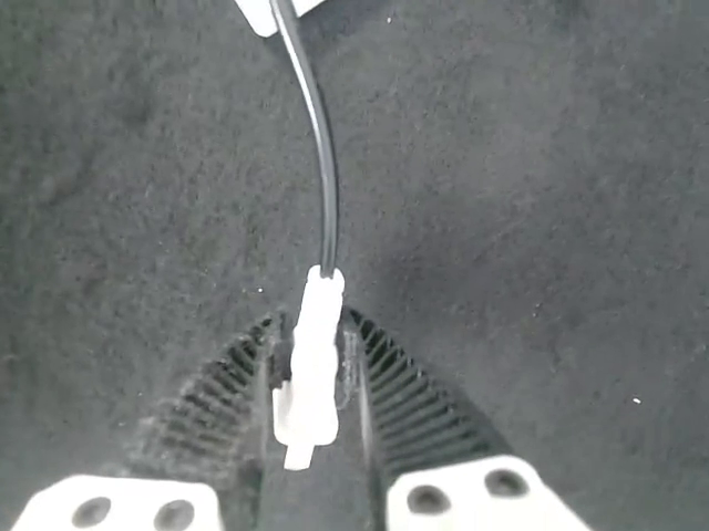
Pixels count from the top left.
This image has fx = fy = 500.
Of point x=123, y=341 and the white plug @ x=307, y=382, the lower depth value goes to the white plug @ x=307, y=382.
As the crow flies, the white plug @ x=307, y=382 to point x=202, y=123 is 8.8 cm.
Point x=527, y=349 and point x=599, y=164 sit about 6.6 cm from each other.
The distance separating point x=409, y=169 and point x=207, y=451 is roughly 10.8 cm.
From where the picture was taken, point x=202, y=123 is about 15.7 cm away.
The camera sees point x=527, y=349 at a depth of 17.5 cm.
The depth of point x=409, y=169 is 16.3 cm.
